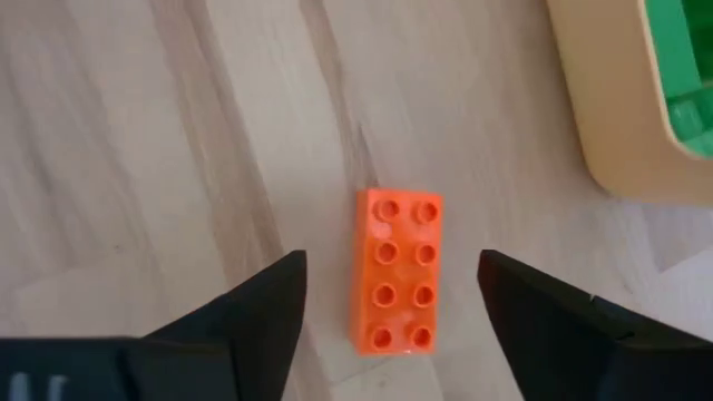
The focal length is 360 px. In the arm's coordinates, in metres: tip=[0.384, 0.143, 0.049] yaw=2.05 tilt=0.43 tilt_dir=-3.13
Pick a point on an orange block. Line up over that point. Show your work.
Orange block: at (397, 240)
Going straight down, the gripper lands at: (371, 253)
Error right in the picture ≈ 0.009 m
Error up in the picture ≈ 0.005 m
Picture right, in the arm's axes = (cos(yaw), sin(yaw)) = (cos(2.05), sin(2.05)) = (-0.461, 0.887)
Picture up, in the arm's axes = (-sin(yaw), cos(yaw)) = (-0.887, -0.461)
Move = error right · picture right + error up · picture up = 0.009 · (-0.461, 0.887) + 0.005 · (-0.887, -0.461) = (-0.009, 0.006) m
Target = tip + move = (0.384, 0.143) + (-0.009, 0.006) = (0.375, 0.149) m
Distance to move = √((-0.009)² + 0.006²) = 0.011 m
Lined up already (within 0.02 m)? 0.011 < 0.02, so yes
